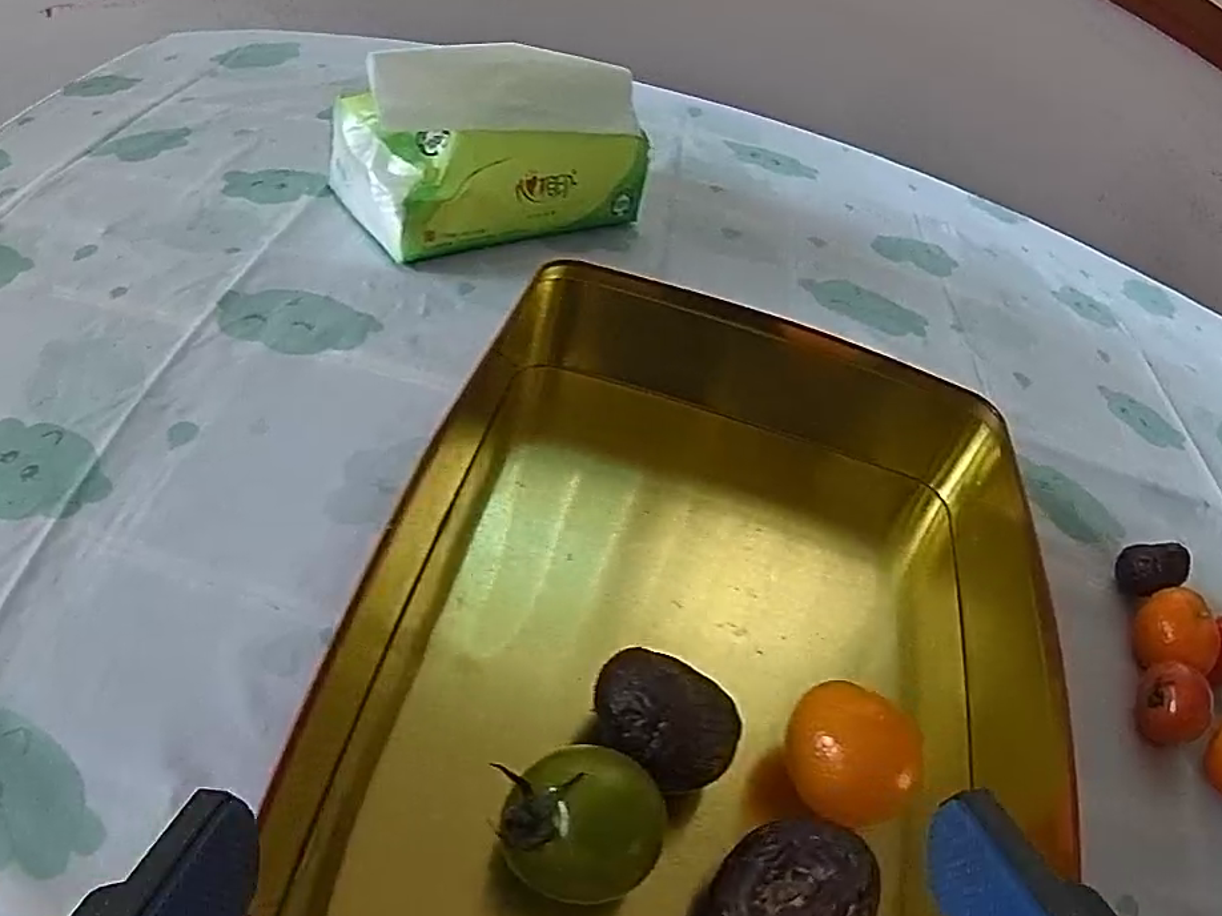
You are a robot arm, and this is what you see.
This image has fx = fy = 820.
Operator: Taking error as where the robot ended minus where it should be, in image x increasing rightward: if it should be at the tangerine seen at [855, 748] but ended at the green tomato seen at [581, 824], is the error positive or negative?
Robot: negative
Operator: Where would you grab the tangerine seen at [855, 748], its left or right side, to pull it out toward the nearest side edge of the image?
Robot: right
